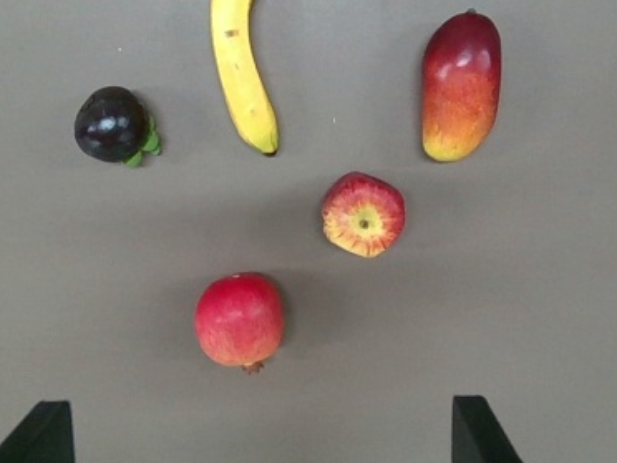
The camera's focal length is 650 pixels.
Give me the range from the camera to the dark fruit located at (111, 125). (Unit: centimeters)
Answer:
About 51.3 centimeters
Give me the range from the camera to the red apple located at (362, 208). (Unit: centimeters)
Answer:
About 51.7 centimeters
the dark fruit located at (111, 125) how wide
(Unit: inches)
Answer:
About 2.4 inches
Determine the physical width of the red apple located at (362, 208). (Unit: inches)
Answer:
About 2.6 inches
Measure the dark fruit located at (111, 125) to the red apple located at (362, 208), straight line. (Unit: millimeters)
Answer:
About 211 millimeters
